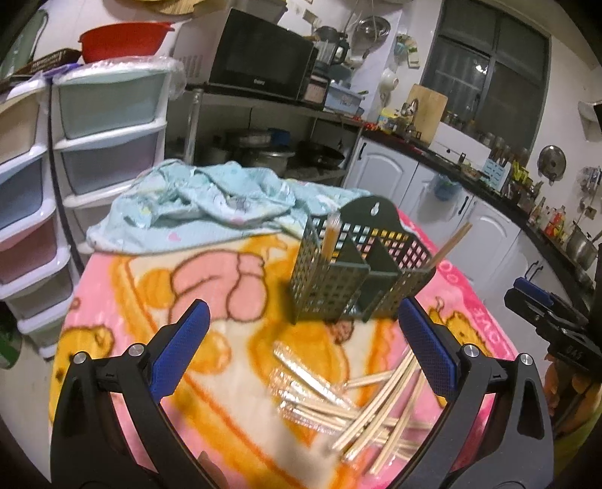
which farther point (202, 117) vs point (449, 241) - Point (202, 117).
point (410, 236) range from camera - 325 millimeters.
distance from camera to point (215, 400) - 177 millimeters.
